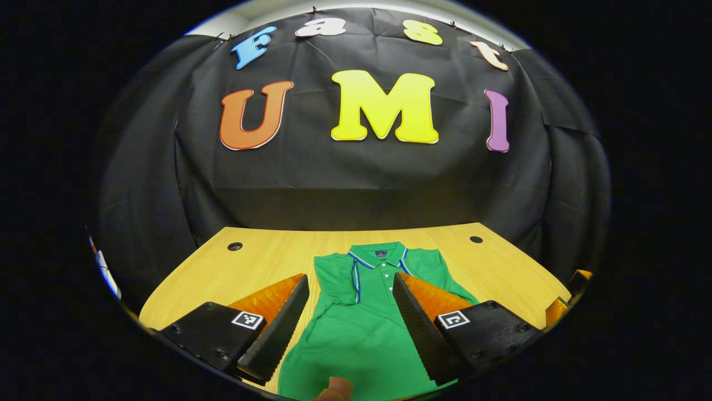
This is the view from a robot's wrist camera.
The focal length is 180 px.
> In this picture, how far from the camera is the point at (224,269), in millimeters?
345 mm or so.
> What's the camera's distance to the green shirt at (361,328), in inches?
9.1 in or so.
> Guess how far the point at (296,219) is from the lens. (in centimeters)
Close to 58.3 cm.
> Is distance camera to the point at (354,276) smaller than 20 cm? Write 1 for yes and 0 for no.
0
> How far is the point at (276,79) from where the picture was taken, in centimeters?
Roughly 43.9 cm from the viewpoint.
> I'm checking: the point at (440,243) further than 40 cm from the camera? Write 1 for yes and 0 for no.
1
